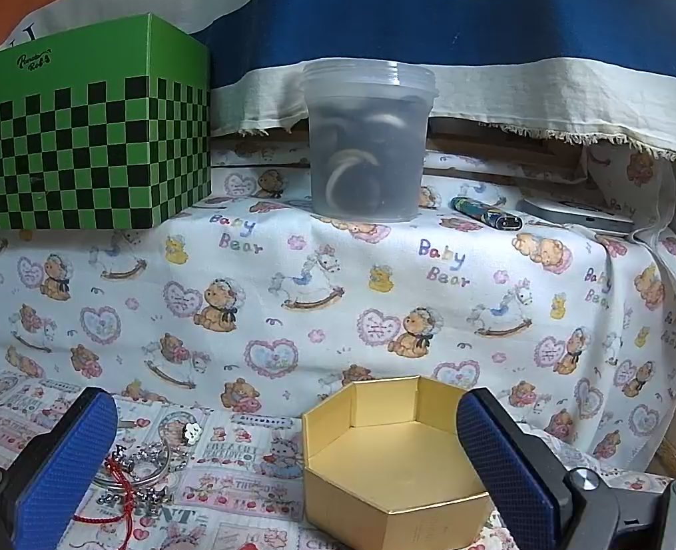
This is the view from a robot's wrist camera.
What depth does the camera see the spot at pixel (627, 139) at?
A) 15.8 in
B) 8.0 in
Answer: B
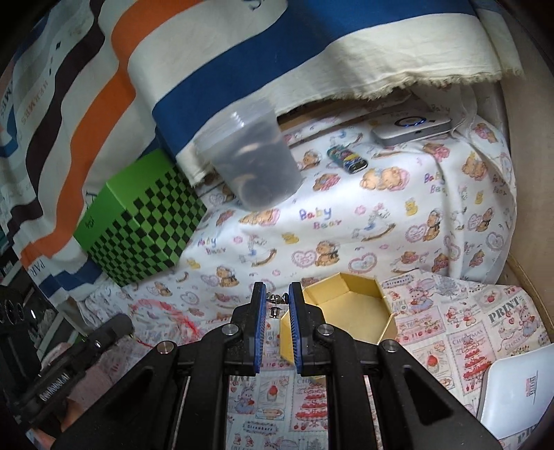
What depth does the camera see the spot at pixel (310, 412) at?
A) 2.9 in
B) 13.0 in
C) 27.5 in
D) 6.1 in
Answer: D
